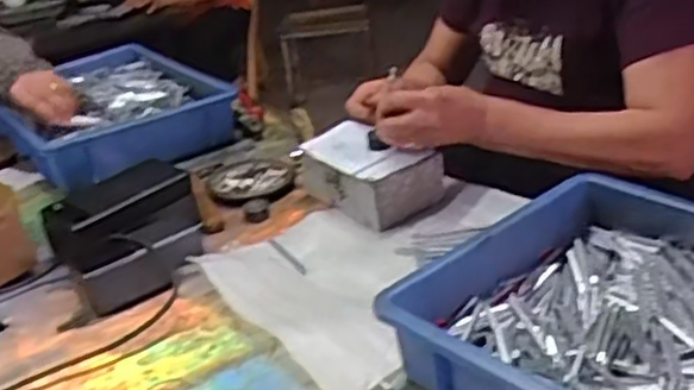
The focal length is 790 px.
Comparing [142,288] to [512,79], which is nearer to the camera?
[142,288]

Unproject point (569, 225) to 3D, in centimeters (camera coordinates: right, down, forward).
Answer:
(20.2, 2.8, 71.9)

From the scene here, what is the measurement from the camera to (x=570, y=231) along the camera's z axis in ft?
2.362

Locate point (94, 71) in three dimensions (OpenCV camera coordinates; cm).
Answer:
(-41.1, -20.1, 128.8)

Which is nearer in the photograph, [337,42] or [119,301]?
[119,301]

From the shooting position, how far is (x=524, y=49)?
967 millimetres

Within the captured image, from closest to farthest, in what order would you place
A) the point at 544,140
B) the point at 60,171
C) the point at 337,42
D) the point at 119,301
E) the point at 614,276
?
1. the point at 614,276
2. the point at 119,301
3. the point at 544,140
4. the point at 60,171
5. the point at 337,42

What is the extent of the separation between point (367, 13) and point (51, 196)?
152.8cm

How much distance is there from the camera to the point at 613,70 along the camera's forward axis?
949 millimetres

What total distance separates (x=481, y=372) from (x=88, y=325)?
15.56 inches

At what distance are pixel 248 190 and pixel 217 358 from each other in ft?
0.989

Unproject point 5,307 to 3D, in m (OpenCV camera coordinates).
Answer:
(-0.335, 0.110, 0.775)

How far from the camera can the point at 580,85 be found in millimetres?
966

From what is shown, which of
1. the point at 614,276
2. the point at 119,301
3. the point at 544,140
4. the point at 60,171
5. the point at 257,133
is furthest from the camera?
the point at 257,133

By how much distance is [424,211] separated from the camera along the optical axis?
86.0cm

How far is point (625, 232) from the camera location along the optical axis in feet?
2.308

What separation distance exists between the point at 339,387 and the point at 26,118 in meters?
0.732

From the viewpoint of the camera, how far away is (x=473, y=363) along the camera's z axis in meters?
0.536

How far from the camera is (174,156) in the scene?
3.517ft

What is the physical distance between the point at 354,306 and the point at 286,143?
1.366ft

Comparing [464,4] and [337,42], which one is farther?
[337,42]

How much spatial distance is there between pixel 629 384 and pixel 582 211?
210mm

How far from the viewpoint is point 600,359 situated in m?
0.566
